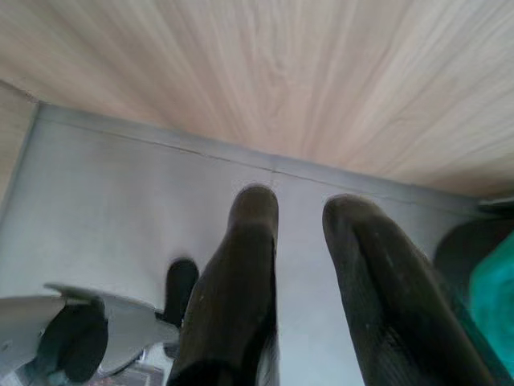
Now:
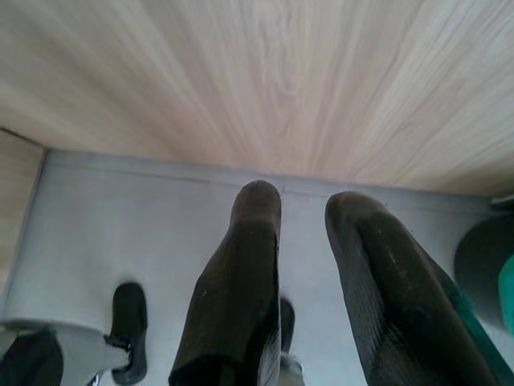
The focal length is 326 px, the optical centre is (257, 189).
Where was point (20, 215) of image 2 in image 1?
[9, 167]
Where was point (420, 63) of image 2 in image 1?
[413, 56]
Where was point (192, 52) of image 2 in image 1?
[182, 19]
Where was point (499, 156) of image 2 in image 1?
[488, 159]
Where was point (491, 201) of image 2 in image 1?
[479, 202]
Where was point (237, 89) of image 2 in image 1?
[228, 63]
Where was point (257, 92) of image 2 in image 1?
[249, 68]
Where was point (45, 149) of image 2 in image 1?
[38, 103]
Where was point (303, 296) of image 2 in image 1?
[281, 275]
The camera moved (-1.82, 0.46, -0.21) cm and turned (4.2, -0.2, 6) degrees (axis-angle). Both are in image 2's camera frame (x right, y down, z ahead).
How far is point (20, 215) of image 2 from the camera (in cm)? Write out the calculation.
Same point in image 1: (9, 167)
Lens distortion: small
Without the rotation = (9, 167) rotated by (-4.2, 0.2, -6) degrees = (11, 217)
Shift in x = 11 - 20 = -9 px, too small to triangulate
Estimated depth ≈ 73.0 cm
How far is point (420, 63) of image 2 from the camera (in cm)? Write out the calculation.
Same point in image 1: (413, 56)
Lens distortion: small
Without the rotation = (413, 56) rotated by (-4.2, 0.2, -6) degrees = (397, 68)
Shift in x = 397 - 420 = -23 px
Pixels from centre = 397 - 257 = 140 px
Depth = (focal length · move right - pixels from centre · move ahead) / shift = (326 · (-1.82) - 140 · (-0.21)) / (-23) = (-593.32 - (-29.4)) / (-23) = -563.92 / (-23) = 24.5 cm
